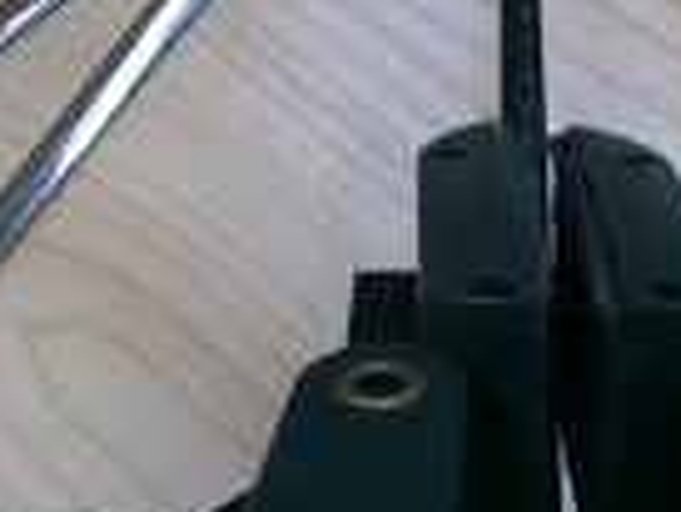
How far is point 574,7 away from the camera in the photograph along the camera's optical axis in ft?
0.539

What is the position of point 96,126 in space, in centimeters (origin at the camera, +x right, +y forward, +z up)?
(-3.5, 16.1, 1.9)

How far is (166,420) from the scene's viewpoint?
14.2 cm

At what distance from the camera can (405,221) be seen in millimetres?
151

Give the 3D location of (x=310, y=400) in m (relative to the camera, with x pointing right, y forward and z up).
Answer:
(-0.002, 0.071, -0.009)

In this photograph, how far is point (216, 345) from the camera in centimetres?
14.6

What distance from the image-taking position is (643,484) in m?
0.077

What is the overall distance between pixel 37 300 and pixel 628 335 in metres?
0.097

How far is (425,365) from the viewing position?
0.074 m

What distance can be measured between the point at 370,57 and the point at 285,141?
19mm

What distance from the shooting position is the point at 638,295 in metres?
0.076

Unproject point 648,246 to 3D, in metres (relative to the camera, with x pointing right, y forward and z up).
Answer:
(0.024, 0.082, 0.001)

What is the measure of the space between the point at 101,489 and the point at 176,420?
1.2 centimetres

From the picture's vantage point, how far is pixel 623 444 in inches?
3.02

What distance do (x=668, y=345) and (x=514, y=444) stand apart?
0.014 m

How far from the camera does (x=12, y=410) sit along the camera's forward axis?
0.144m

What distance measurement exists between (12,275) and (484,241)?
88 millimetres

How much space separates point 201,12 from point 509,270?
10.2 centimetres
